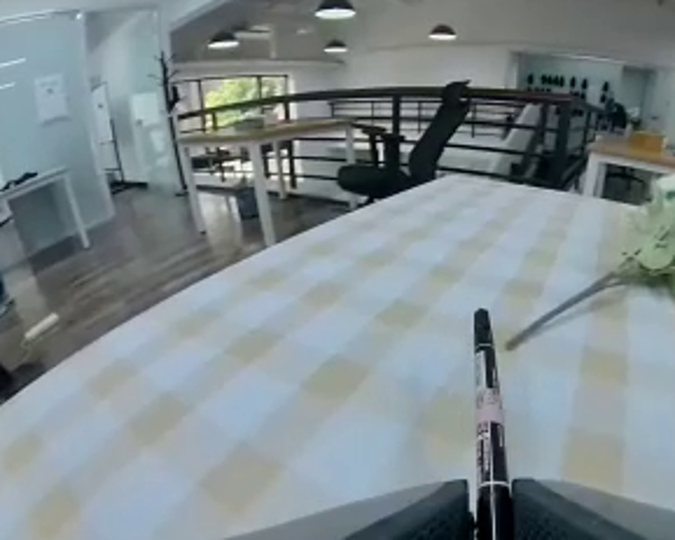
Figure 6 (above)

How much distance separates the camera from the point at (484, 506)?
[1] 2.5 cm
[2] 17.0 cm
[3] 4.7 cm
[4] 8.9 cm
[4] 8.9 cm
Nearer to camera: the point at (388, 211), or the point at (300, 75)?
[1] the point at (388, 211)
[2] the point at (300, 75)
[1] the point at (388, 211)
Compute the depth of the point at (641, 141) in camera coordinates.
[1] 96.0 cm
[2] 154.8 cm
[2] 154.8 cm
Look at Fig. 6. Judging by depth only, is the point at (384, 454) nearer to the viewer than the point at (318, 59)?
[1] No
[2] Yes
[2] Yes
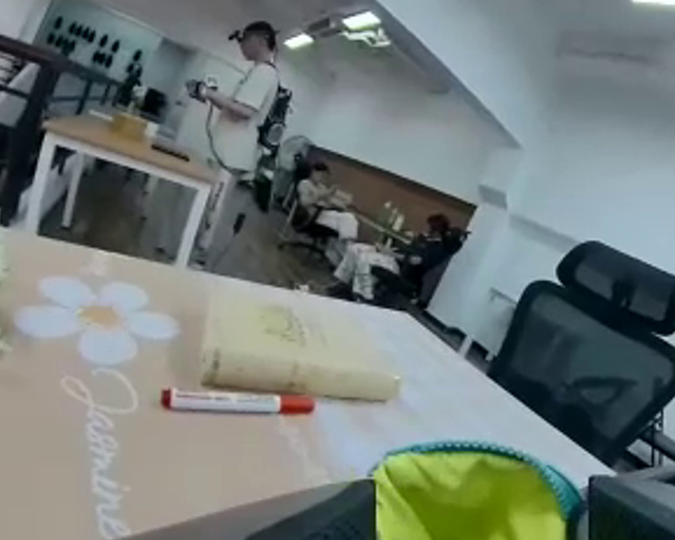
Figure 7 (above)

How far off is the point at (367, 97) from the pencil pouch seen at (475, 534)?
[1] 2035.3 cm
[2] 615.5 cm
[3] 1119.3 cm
[2] 615.5 cm
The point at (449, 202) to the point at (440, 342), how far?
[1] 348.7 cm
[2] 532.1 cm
[1] 348.7 cm
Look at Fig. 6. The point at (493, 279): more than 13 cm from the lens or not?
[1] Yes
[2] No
[1] Yes
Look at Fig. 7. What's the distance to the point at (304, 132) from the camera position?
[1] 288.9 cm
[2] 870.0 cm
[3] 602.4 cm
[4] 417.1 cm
[3] 602.4 cm
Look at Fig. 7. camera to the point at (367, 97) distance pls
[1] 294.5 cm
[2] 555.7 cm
[2] 555.7 cm
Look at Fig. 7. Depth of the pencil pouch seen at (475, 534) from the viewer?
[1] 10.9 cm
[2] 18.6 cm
[1] 10.9 cm
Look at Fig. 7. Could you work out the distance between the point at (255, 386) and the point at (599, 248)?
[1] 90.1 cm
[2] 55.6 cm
[1] 90.1 cm
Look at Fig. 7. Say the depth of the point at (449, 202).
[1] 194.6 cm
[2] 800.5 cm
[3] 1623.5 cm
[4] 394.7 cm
[4] 394.7 cm
